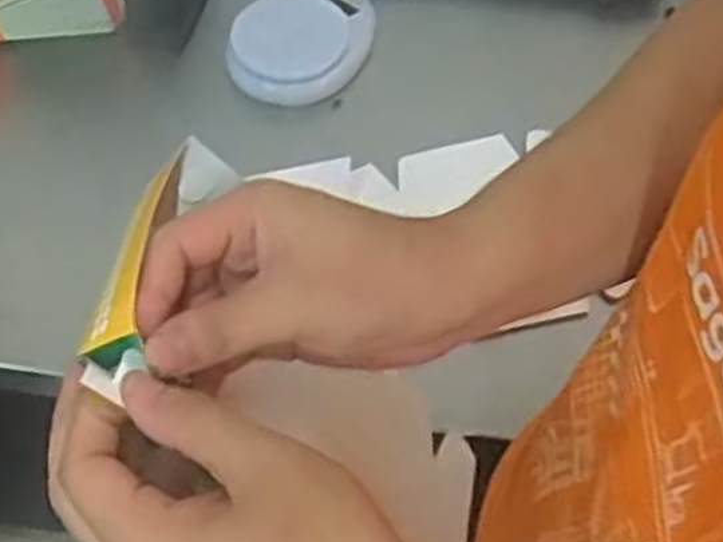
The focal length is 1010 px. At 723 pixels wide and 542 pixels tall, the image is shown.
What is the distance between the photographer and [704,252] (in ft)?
1.193

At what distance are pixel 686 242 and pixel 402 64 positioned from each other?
577 mm

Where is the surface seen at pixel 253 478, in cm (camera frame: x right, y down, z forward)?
(-3.7, 7.0, 34.4)

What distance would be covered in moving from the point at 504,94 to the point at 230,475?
2.008 ft

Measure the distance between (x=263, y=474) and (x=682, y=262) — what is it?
0.553 ft

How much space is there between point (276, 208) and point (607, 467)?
0.531 ft

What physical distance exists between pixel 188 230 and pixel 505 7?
2.075ft

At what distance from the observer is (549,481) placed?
1.462 ft

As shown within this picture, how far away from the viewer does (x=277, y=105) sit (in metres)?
0.906

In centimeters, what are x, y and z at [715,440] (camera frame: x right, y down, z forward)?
(11.4, 5.5, 36.4)

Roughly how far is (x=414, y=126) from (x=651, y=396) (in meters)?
0.506

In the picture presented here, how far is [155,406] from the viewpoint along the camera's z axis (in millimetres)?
359

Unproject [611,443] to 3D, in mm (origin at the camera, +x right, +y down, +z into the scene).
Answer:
(94, 66, 419)

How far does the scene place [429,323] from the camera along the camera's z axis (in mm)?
399

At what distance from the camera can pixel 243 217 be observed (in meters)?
0.400

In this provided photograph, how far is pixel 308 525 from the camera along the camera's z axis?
0.337m

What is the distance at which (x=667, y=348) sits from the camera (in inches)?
15.62

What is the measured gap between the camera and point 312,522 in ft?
1.111
